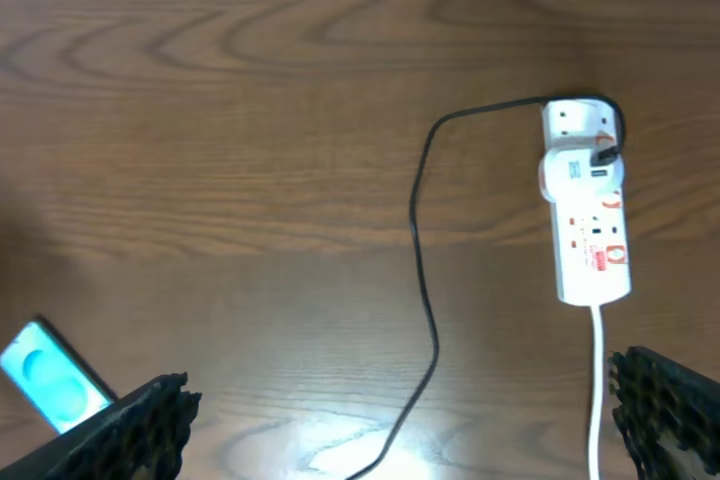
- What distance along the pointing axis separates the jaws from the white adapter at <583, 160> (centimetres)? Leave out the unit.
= 31.5
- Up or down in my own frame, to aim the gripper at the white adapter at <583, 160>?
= down
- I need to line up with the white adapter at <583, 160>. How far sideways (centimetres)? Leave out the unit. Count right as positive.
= +17.7
